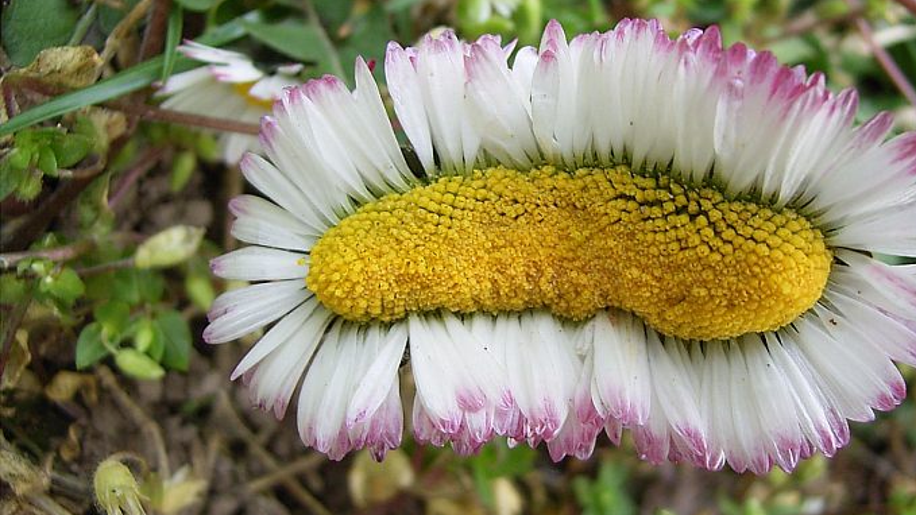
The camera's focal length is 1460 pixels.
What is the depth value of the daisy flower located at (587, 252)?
7.7 cm.
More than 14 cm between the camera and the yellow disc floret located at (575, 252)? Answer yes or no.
No.
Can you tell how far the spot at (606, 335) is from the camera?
7.8 cm.
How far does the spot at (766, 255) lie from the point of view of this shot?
7.4 cm.
